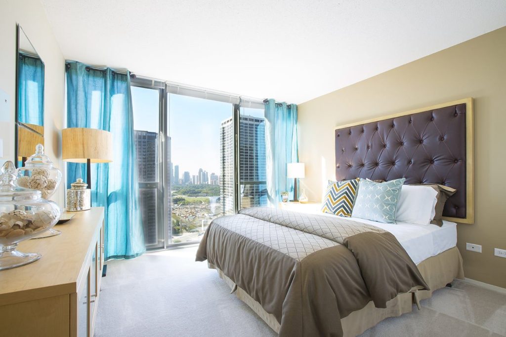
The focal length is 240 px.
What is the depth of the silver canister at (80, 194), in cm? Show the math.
Endpoints: (79, 178), (79, 211)
True size ≈ 28.7 cm
Apparent size = 211 − 178 = 33 px
Depth = focal length × true size ÷ apparent size = 240 × 28.7 ÷ 33 = 208.7 cm
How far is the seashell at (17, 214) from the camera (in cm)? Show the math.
Endpoints: (9, 212), (26, 217)
True size ≈ 6.0 cm
Apparent size = √((26 − 9)² + (217 − 212)²) = 18 px
Depth = focal length × true size ÷ apparent size = 240 × 6.0 ÷ 18 = 80.0 cm
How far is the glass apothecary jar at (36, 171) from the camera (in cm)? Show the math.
Endpoints: (44, 148), (16, 182)
True size ≈ 25.0 cm
Apparent size = √((44 − 16)² + (182 − 148)²) = 44 px
Depth = focal length × true size ÷ apparent size = 240 × 25.0 ÷ 44 = 136.4 cm
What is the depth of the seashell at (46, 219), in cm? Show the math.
Endpoints: (32, 221), (56, 220)
True size ≈ 8.4 cm
Apparent size = √((56 − 32)² + (221 − 220)²) = 24 px
Depth = focal length × true size ÷ apparent size = 240 × 8.4 ÷ 24 = 84.0 cm
